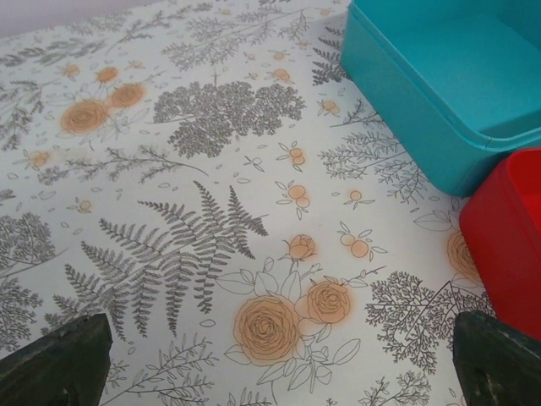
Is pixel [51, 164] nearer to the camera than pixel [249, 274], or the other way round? Pixel [249, 274].
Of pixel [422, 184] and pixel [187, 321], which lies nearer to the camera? Pixel [187, 321].
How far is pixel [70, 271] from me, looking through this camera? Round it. 9 in.
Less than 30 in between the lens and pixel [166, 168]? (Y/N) Y.
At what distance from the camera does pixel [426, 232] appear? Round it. 10 in.
